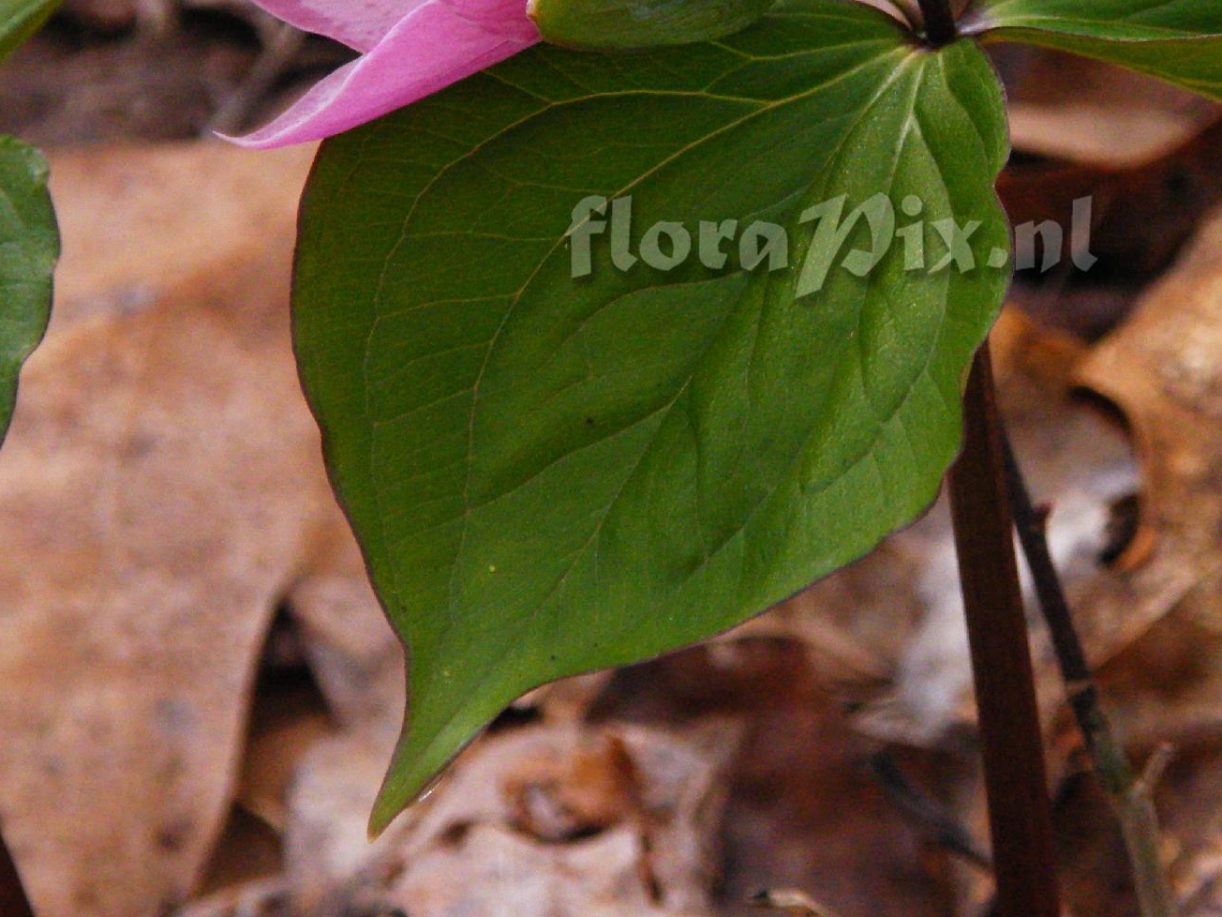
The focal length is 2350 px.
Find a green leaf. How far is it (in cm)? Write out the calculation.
Position in the image: (645, 368)
Endpoints: (375, 577), (976, 48)
Apparent size = sqrt((976 - 375)^2 + (577 - 48)^2) = 801 px
Real size: about 6.8 cm
Depth = focal length * real size / apparent size = 2350 * 6.8 / 801 = 20.0 cm
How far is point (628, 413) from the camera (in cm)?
19.9
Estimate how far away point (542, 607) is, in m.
0.192
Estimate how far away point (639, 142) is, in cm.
20.4
